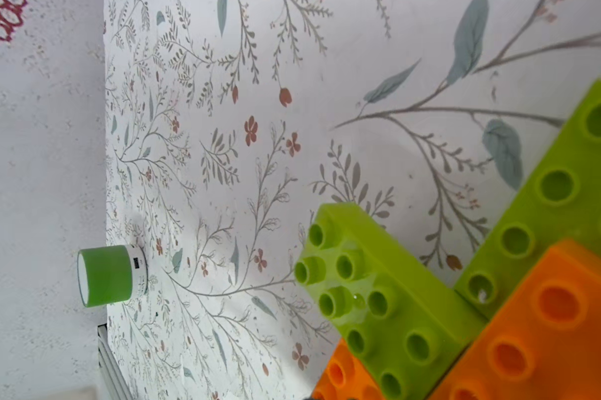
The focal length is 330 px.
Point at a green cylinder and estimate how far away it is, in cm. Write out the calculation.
Location: (106, 276)
Edges: (109, 246), (115, 301)
Size in the image = sqrt((115 - 109)^2 + (301 - 246)^2) = 55 px
Actual size: about 5.9 cm
Distance = focal length * actual size / size in the image = 330 * 5.9 / 55 = 35.4 cm
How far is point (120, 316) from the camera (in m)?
0.501
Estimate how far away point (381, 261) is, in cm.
10.3
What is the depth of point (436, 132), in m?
0.128
